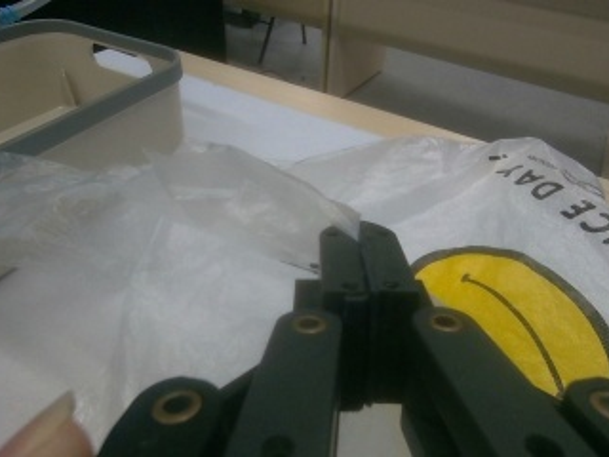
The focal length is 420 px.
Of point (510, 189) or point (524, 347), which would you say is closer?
point (524, 347)

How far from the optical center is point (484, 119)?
6.471 ft

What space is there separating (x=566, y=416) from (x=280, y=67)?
2.331 meters

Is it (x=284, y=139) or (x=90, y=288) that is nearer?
(x=90, y=288)

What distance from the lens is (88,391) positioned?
235mm

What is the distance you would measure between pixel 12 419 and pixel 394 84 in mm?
2247

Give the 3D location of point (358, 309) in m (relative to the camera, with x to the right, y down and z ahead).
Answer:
(0.011, 0.016, 0.080)

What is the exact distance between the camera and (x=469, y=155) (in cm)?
27.1

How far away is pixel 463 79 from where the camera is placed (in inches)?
89.94

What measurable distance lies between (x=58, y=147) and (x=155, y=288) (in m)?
0.115

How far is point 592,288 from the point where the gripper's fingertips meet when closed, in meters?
0.153

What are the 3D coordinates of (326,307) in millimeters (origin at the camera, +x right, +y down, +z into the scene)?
(4, 15, 81)

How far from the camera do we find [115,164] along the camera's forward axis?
338 millimetres

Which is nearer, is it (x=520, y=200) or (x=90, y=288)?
(x=520, y=200)

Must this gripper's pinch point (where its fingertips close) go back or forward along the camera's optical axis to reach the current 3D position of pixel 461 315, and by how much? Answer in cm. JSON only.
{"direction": "back", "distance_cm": 3.9}

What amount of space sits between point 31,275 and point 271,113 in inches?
11.44

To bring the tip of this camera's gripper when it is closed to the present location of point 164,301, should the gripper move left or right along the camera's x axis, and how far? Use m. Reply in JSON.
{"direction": "left", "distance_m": 0.105}

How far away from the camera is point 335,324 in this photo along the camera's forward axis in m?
0.071

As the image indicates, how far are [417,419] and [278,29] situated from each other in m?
2.868

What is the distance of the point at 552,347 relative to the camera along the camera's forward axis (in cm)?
18.8

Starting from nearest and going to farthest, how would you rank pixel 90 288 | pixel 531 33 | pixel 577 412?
pixel 577 412, pixel 90 288, pixel 531 33

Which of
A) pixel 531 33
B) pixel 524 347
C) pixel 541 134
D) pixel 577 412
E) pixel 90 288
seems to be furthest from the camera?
pixel 541 134

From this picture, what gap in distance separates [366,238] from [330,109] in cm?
44.5

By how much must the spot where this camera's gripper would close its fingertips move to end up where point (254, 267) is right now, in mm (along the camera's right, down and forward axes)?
(-49, 22, 188)

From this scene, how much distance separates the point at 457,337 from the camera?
0.216ft

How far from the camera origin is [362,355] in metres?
0.082

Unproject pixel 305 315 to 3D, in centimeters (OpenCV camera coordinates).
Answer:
(0.0, 1.6, 7.5)
